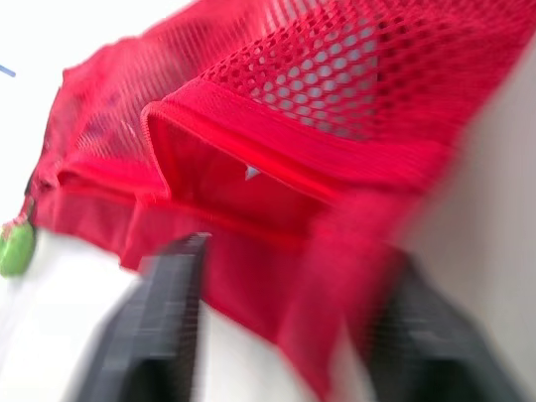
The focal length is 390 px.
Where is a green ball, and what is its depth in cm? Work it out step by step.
Pixel: (14, 244)
Edge pixels: (14, 225), (14, 275)
Size in pixels = 275 - 225 = 50 px
Actual size ≈ 4.4 cm
Depth = focal length × actual size / size in pixels = 390 × 4.4 / 50 = 34.3 cm
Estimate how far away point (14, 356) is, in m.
0.308
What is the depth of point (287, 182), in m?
0.090
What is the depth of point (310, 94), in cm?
11.1
